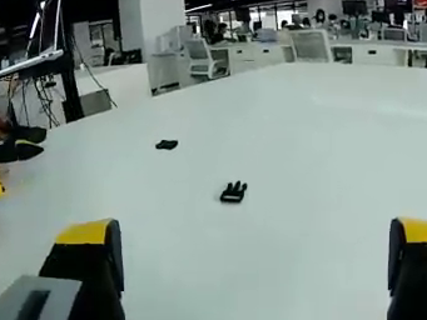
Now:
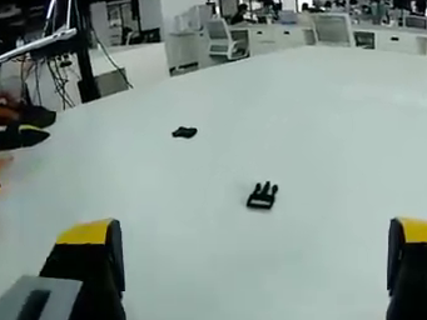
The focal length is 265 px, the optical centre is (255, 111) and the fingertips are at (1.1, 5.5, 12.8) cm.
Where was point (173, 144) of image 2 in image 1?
[157, 155]
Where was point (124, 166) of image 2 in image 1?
[114, 175]
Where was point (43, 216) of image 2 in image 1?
[39, 222]
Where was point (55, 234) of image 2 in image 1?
[54, 234]
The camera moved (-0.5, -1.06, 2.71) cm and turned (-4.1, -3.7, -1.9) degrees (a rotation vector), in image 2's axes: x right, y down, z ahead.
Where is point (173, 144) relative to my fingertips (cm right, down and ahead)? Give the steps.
Same point in image 1: (157, 155)
Lens distortion: too large to triangulate
Depth by eye: about 34.8 cm
Right of the camera: about -11.2 cm
Down from the camera: about 4.5 cm
Offset = (right, down, depth) - fingertips = (-11.2, 4.5, 34.8) - (1.1, 5.5, 12.8) = (-12.3, -1.0, 22.0) cm
Between the fingers? no
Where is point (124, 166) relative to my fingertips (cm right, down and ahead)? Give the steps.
Same point in image 1: (114, 175)
Lens distortion: too large to triangulate
Depth by eye: about 28.7 cm
Right of the camera: about -15.8 cm
Down from the camera: about 6.7 cm
Offset = (right, down, depth) - fingertips = (-15.8, 6.7, 28.7) - (1.1, 5.5, 12.8) = (-16.9, 1.2, 15.9) cm
Between the fingers? no
